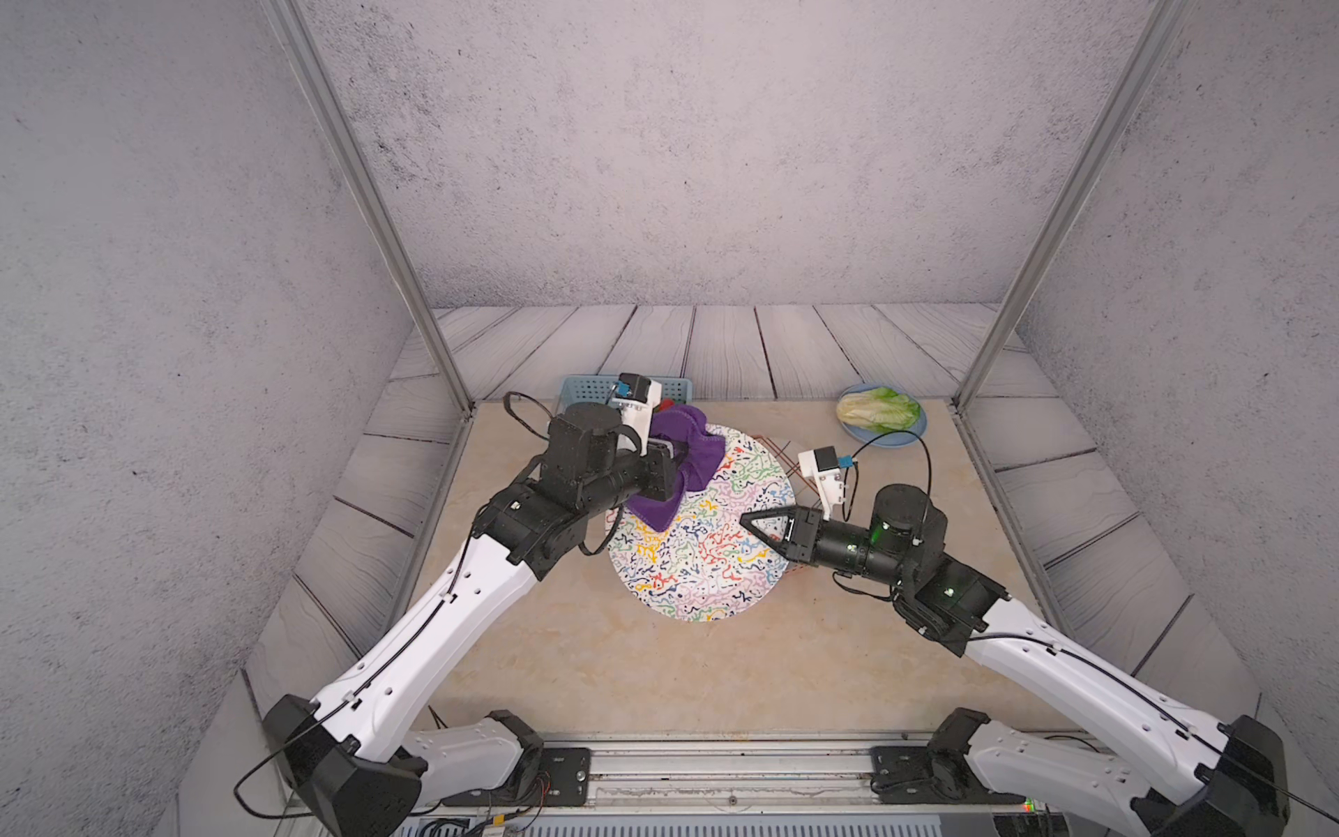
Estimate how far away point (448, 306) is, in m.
1.082
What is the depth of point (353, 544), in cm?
84.8
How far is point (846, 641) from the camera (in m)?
0.878
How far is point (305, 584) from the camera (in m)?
0.749
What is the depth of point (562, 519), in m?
0.491
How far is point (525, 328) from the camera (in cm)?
111.8
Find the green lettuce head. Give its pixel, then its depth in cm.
(886, 410), 113.1 cm
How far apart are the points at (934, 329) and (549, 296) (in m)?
0.814
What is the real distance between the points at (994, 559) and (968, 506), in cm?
11.5
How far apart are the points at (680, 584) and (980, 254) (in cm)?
84.1
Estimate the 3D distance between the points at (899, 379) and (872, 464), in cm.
24.0
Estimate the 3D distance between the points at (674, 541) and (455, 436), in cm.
77.6
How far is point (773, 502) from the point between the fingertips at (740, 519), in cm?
4.8
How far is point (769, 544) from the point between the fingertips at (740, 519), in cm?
5.3
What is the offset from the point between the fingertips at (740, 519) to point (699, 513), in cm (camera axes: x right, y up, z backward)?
-5.1, 0.5, -1.9
